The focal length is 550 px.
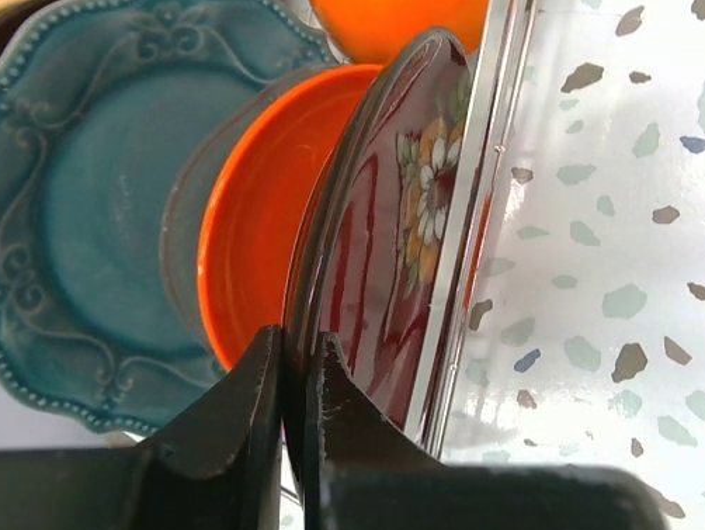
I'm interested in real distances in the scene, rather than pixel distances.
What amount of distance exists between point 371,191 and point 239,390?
0.084m

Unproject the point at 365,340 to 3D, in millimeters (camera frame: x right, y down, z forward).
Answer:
(4, 25, 185)

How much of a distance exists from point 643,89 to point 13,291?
0.276m

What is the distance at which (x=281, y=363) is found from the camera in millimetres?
120

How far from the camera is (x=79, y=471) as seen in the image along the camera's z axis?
32 mm

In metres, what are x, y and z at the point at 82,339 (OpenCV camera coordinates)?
(-0.115, 0.032, 0.229)

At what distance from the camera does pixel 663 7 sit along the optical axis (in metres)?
0.238

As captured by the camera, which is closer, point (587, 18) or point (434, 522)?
point (434, 522)

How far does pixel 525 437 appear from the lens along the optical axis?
28.3 cm

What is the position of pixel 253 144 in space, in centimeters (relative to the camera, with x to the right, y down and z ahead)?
(-3.4, -4.2, 18.6)

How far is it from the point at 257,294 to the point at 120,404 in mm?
90

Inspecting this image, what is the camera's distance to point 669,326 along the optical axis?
0.806 ft

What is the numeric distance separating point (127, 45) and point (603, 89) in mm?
208

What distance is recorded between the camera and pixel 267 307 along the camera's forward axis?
21.0cm

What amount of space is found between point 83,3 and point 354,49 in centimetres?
12.2

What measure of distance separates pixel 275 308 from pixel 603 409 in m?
0.164

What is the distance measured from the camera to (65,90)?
0.641 feet

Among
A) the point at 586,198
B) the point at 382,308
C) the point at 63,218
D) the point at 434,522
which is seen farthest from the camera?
the point at 586,198

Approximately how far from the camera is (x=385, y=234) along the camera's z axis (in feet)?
0.601

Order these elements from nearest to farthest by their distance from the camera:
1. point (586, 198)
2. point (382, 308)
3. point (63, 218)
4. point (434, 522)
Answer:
1. point (434, 522)
2. point (382, 308)
3. point (63, 218)
4. point (586, 198)

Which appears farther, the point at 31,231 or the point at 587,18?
the point at 587,18

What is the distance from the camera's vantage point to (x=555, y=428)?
0.275m

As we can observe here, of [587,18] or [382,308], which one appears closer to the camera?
[382,308]
